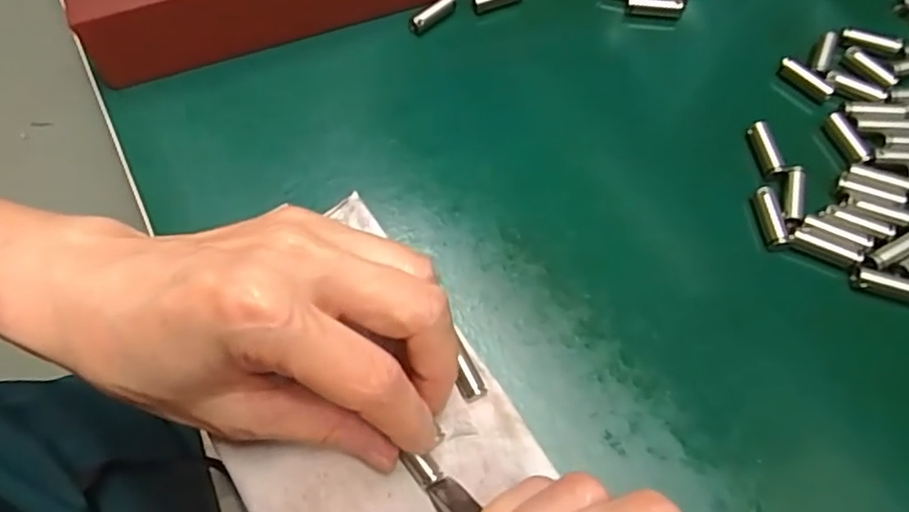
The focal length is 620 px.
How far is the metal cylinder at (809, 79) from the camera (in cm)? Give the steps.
Endpoints: (780, 61), (830, 96)
Real size: about 2.7 cm
Size in pixels = sqrt((830 - 780)^2 + (96 - 61)^2) = 61 px
Distance = focal length * real size / size in pixels = 620 * 2.7 / 61 = 27.4 cm
